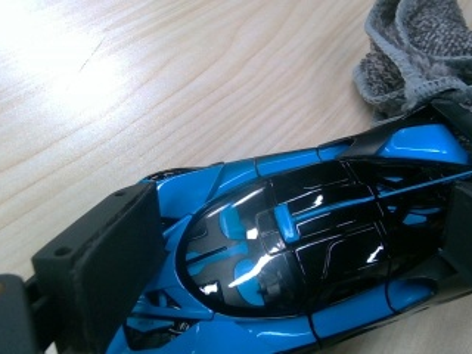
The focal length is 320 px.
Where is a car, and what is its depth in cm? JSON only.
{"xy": [303, 230], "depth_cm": 9.3}
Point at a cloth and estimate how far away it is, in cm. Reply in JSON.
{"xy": [431, 61], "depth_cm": 12.9}
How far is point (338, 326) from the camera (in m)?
0.089
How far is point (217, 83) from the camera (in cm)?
17.1
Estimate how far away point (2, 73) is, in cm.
16.1
